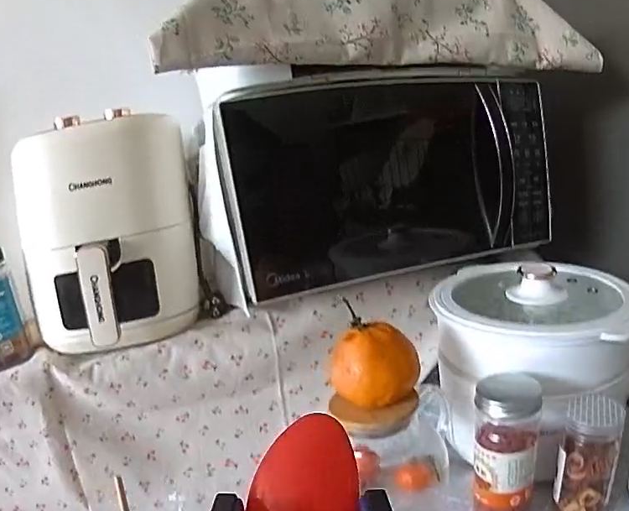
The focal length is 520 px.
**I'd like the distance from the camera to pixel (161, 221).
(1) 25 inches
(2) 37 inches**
1

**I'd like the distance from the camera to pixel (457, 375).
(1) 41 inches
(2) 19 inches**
2

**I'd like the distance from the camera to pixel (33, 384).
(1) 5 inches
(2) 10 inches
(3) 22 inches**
3

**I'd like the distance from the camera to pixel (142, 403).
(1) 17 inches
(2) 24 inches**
2

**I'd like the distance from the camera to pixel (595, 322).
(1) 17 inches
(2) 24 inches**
1

